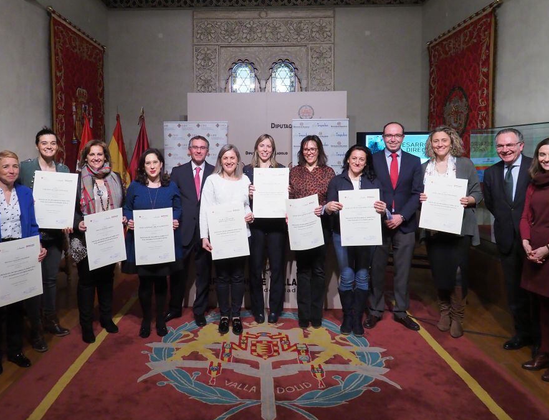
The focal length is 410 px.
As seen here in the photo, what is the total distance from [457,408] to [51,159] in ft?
11.0

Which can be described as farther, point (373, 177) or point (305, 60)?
point (305, 60)

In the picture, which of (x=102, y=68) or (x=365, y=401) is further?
(x=102, y=68)

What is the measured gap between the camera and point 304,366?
295cm

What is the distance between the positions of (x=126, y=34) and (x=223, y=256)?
5.96 meters

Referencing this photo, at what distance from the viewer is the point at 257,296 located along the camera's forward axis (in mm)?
3606

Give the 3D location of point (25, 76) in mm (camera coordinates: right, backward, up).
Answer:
(-2908, -4742, 1564)

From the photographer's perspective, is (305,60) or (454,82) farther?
(305,60)

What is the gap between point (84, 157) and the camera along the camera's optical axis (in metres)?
3.09

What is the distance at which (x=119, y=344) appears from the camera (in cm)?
328

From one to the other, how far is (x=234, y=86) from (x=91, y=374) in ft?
19.4

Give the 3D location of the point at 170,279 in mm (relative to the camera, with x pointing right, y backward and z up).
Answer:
(-924, -3686, -611)

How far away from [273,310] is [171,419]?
1470mm

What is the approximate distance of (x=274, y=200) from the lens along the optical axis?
10.7 ft

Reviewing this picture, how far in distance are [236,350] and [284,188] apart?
1295 mm

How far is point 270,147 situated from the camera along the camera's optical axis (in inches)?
134

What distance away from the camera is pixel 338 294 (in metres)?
4.04

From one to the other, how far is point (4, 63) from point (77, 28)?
2.03 metres

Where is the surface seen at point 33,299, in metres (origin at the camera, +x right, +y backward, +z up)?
(-1.81, -3.12, -0.67)

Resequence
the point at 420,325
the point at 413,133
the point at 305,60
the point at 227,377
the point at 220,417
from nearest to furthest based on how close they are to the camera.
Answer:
1. the point at 220,417
2. the point at 227,377
3. the point at 420,325
4. the point at 413,133
5. the point at 305,60

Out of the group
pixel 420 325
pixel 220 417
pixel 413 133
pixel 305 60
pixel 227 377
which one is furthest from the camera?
pixel 305 60

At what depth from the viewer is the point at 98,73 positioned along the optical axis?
684cm

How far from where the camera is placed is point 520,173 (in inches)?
119
